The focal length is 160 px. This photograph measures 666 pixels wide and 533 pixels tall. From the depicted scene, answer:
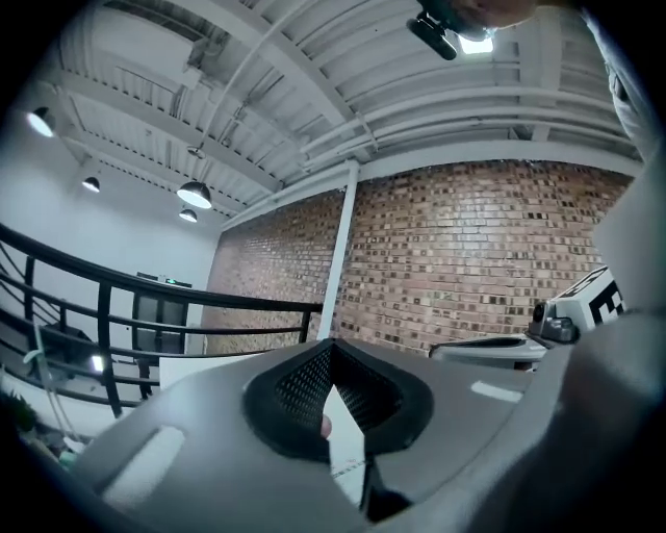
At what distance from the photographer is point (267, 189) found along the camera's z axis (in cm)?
269.3

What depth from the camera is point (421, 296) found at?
105.1cm

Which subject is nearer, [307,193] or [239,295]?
[307,193]

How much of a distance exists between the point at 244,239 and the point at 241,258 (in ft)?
1.719

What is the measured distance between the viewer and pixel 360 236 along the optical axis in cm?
150.5

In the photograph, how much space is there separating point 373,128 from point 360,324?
6.926ft

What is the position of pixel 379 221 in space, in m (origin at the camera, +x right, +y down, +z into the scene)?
(0.432, -0.410, 1.424)

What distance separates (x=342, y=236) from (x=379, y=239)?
13.06 inches

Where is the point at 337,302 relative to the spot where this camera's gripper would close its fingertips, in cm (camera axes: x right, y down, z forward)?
(3.1, 30.7, 135.5)

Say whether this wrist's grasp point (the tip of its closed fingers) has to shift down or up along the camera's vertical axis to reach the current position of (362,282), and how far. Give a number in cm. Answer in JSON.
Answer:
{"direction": "down", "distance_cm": 10.7}

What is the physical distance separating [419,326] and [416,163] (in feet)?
4.912

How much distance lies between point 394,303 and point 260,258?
92.23 inches

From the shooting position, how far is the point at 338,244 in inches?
55.66

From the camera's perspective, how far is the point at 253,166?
2386mm

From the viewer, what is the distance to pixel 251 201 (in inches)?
153.67

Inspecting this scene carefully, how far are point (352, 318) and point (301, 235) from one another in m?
1.293

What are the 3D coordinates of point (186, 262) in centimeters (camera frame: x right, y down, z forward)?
(-487.4, -5.6, 410.5)

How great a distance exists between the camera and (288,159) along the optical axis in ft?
7.434

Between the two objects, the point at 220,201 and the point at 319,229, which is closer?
the point at 319,229

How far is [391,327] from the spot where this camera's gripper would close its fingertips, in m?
1.180

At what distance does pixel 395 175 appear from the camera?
56.47 inches

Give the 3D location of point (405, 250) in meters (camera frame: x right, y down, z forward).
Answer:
(0.584, -0.116, 1.212)

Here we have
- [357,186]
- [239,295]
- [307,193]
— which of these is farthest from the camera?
[239,295]

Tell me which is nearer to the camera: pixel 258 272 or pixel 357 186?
pixel 357 186

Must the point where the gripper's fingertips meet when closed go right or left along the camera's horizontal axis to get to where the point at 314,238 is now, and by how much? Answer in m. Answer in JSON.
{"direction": "left", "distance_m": 0.238}

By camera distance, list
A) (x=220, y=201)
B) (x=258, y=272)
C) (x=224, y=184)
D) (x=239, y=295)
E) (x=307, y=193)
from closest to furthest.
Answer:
(x=307, y=193) → (x=258, y=272) → (x=239, y=295) → (x=224, y=184) → (x=220, y=201)

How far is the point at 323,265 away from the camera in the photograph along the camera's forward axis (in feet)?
5.588
